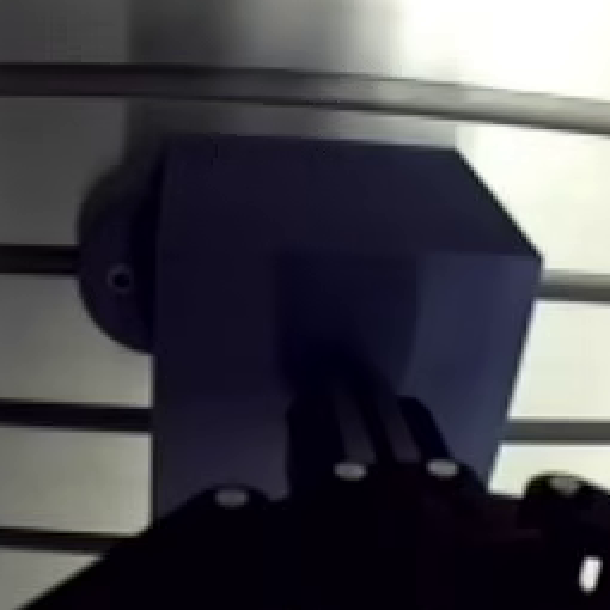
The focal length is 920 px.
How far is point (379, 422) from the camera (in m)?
0.154
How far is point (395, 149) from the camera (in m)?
0.223
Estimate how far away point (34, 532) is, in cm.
29.8
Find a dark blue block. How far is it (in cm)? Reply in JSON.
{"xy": [345, 254], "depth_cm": 16.8}
